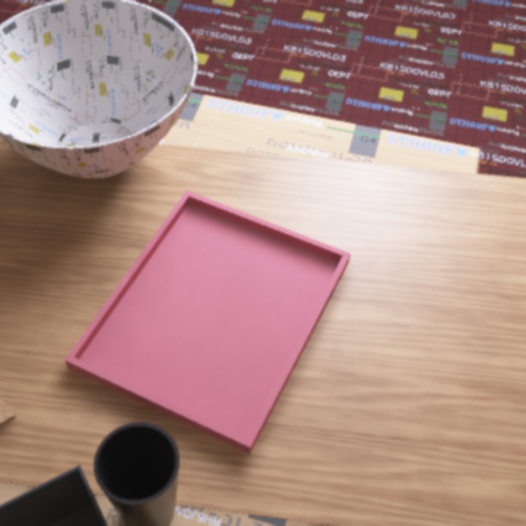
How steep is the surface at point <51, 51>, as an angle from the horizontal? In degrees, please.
61

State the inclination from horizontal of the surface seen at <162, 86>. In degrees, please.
57

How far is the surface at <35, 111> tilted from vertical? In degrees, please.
37

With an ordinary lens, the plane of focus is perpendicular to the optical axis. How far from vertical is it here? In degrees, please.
54

